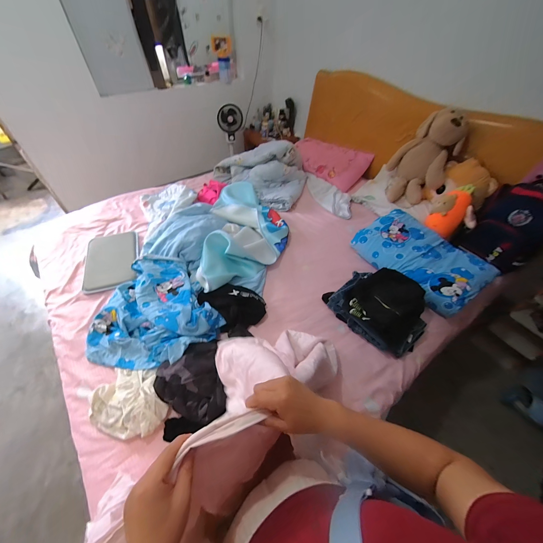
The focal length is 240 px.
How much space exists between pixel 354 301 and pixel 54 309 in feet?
4.231

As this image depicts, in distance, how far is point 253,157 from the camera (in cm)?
163.1

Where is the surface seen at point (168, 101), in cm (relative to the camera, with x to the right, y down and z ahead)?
(-86.1, -141.3, 197.8)

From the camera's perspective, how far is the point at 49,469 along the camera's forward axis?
1110 mm

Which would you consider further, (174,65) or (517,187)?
(174,65)

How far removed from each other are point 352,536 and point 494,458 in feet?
6.697

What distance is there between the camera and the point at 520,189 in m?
1.126

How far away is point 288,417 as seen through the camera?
332 millimetres

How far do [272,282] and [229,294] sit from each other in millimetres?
228

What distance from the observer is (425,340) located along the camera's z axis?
99.5 cm

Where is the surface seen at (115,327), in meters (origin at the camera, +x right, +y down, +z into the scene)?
(-0.594, 0.211, 0.903)

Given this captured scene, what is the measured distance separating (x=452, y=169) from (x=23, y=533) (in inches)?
103.93

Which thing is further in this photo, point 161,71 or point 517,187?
point 161,71

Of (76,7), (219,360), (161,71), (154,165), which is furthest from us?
(154,165)

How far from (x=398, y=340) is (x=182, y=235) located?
103.7 cm

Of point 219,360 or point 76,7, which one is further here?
point 76,7

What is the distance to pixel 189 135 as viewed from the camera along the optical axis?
219.2cm

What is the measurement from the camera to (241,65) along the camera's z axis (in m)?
2.196

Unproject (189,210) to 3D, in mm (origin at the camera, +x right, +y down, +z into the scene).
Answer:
(-451, -336, 1307)

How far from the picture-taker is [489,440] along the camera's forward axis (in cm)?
148.1

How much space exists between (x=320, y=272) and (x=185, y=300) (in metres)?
0.657

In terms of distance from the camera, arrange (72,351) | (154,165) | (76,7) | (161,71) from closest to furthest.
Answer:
(72,351) → (76,7) → (161,71) → (154,165)

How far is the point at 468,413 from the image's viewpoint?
1571 millimetres
